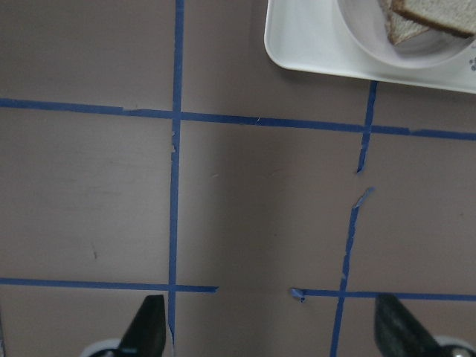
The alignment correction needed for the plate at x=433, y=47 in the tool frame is 8.7 in right and 7.4 in up.
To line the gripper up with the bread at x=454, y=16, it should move 8.6 in right and 8.3 in up.
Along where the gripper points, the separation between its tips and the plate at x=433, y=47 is 10.6 in.
